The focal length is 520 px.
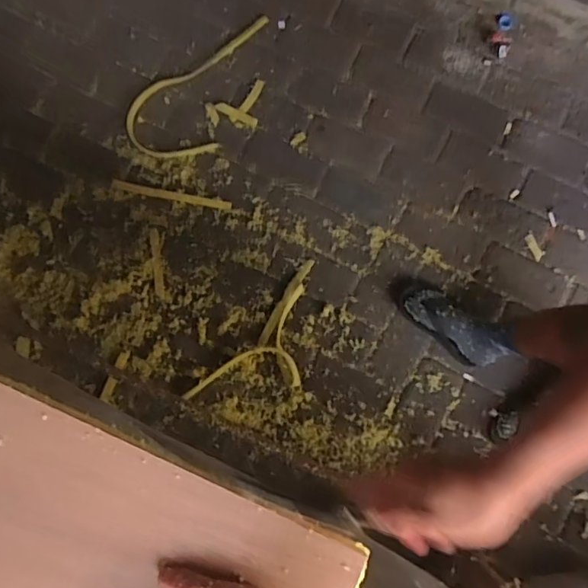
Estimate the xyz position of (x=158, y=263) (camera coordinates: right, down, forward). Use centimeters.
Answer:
(-32.2, -7.3, 122.8)

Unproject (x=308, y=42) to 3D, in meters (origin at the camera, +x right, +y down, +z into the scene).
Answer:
(0.036, -0.645, 1.324)

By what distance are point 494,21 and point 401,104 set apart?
31.1 cm

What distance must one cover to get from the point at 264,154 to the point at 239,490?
0.979m

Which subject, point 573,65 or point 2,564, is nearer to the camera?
point 2,564

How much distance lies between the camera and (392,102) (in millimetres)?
1309

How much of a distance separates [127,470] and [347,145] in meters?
1.021

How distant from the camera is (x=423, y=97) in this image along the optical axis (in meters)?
1.324

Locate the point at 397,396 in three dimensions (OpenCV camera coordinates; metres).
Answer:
(0.236, 0.233, 1.174)

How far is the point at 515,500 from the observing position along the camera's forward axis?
37.5 centimetres

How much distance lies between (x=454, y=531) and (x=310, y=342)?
820 millimetres

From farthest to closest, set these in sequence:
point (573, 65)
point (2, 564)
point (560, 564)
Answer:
point (573, 65) > point (560, 564) > point (2, 564)

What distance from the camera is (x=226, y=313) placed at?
1.213m

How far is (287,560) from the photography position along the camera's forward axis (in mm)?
423

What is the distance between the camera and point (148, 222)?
4.062 feet

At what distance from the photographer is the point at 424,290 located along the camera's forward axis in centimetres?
118.2

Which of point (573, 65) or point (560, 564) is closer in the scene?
point (560, 564)

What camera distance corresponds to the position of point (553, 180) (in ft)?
4.138

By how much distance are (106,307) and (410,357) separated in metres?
0.718

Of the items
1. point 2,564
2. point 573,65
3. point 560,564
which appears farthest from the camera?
point 573,65

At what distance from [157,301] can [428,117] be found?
2.580 ft

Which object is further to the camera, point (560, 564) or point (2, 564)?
point (560, 564)

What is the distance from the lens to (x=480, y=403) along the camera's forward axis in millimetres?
1187
